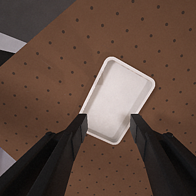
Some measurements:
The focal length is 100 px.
How much farther away does pixel <9, 38> sit than the tray at <115, 99>?
623 mm

Pixel <169, 72> is how far from the camera?
178 mm

How far does pixel <38, 87> lie from the point of view of this shot?
210 mm

Given pixel <108, 136> and pixel <108, 69>, return the one farther from the camera.
pixel <108, 136>

How far is pixel <108, 69> from the tray at <115, 99>?
61 mm

How far is pixel <55, 61> from me, looking through this camera?
195 mm

Next, the distance between pixel <9, 38> and pixel <108, 136>.
1061 mm

How far from the camera would you say pixel <43, 53> is?
194 mm

